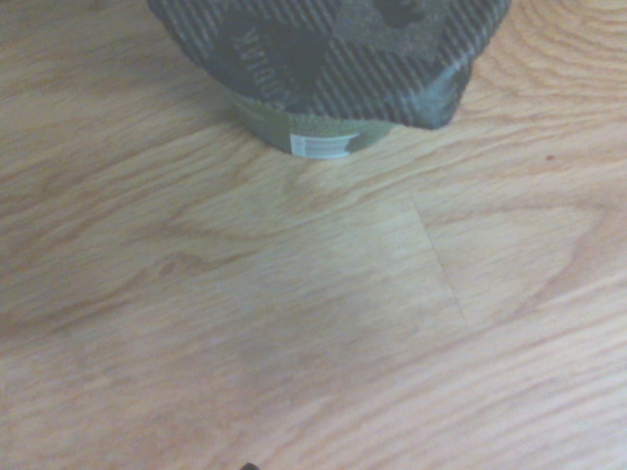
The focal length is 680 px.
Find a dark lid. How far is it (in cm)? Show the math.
Pixel: (350, 24)
Endpoints: (168, 28), (496, 28)
Apparent size = 496 − 168 = 328 px
Actual size ≈ 7.3 cm
Depth = focal length × actual size / apparent size = 680 × 7.3 / 328 = 15.1 cm
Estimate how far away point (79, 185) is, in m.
0.220
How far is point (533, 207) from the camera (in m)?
0.221
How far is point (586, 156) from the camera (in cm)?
22.5
